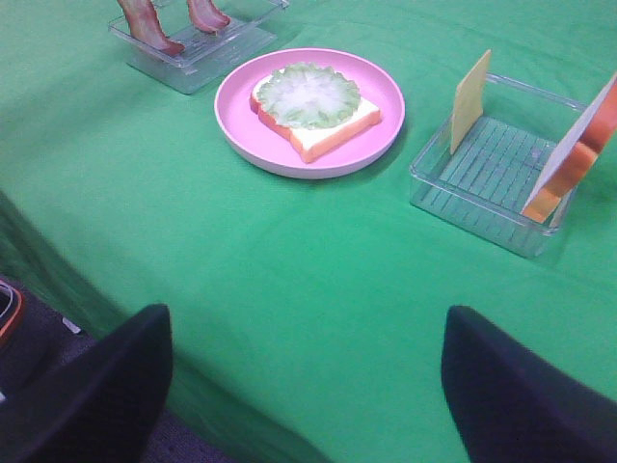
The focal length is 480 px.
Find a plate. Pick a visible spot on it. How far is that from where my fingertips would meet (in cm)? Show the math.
Where the fingertips would meet: pixel (309, 339), depth ~ 12.0 cm
Plate: pixel (264, 149), depth ~ 50.3 cm
Forward = object depth - fingertip depth = 50.3 - 12.0 = 38.3 cm
Right of the fingertips ~ -4.6 cm
Down from the fingertips ~ -10.0 cm
Straight-line distance = sqrt(forward**2 + right**2 + down**2) = sqrt(38.3**2 + (-4.6)**2 + (-10.0)**2) = 39.9 cm
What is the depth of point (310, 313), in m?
0.385
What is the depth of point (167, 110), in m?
0.548
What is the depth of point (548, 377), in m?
0.087
